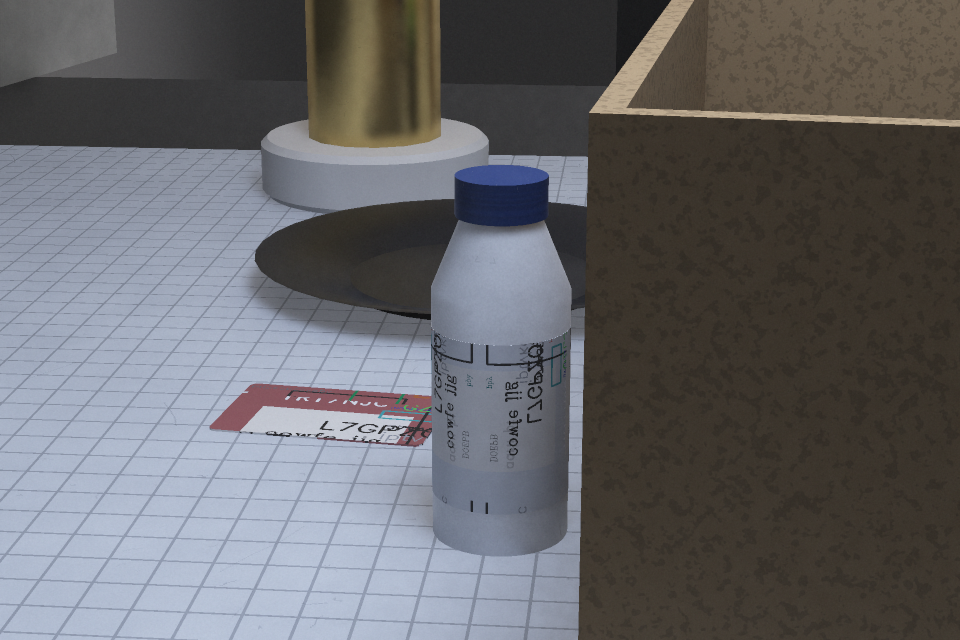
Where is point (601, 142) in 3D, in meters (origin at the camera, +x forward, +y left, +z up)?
(0.391, -0.028, 0.041)

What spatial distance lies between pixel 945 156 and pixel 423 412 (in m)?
0.340

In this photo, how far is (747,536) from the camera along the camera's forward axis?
0.413 m

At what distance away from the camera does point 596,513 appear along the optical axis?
1.375 ft

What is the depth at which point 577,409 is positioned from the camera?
691 millimetres

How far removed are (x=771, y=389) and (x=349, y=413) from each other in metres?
0.308

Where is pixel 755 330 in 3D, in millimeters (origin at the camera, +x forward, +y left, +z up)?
(398, -64, -2)

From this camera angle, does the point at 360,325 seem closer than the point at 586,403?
No

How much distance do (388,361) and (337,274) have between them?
0.119m

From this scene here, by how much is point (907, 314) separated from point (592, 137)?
82 millimetres

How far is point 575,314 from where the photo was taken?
81.3cm

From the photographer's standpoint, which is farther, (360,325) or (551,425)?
(360,325)

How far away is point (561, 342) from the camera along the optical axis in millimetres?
549

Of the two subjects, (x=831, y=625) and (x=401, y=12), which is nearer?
(x=831, y=625)

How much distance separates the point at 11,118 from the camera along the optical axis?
185.85 inches

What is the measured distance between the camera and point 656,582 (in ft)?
1.383

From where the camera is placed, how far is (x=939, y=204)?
38.1 centimetres
